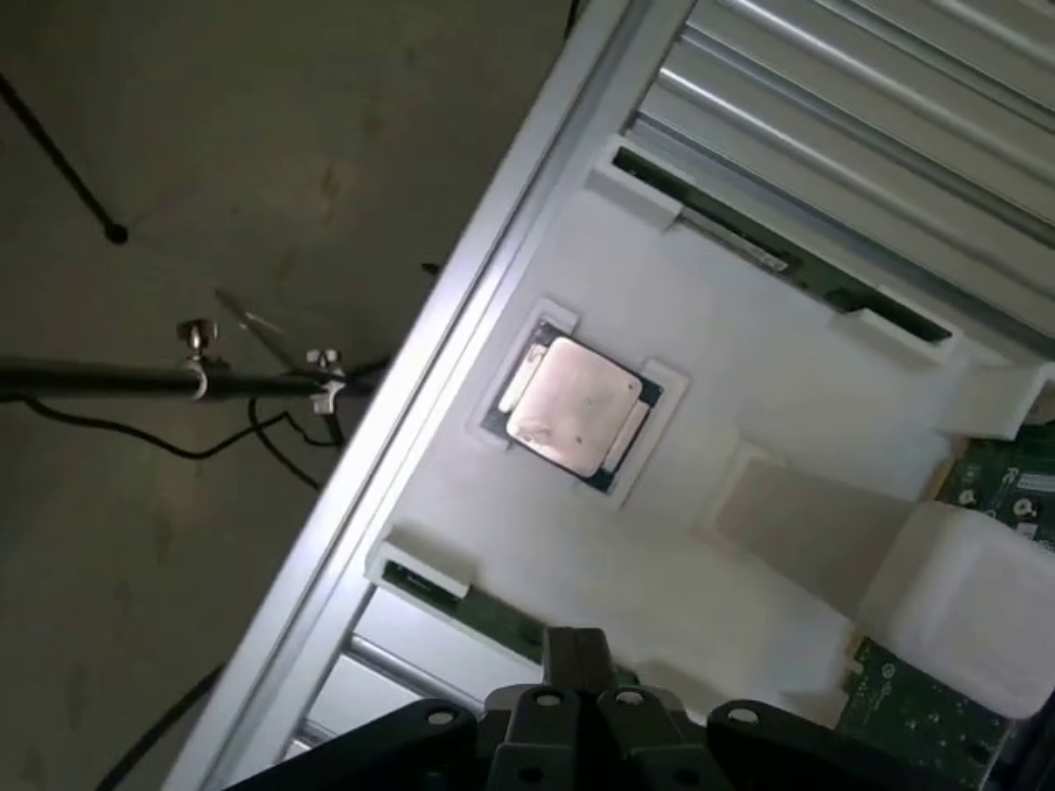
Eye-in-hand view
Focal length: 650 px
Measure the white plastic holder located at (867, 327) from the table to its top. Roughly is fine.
Its top is 3 centimetres up.
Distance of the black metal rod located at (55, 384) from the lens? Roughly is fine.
Close to 29 centimetres.
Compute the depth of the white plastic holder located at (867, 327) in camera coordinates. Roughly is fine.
23 centimetres or so.
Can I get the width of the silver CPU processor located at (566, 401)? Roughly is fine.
Maybe 5 centimetres.
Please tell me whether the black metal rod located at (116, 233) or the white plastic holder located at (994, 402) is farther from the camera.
That's the black metal rod.
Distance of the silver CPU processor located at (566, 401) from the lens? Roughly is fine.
That's 24 centimetres.
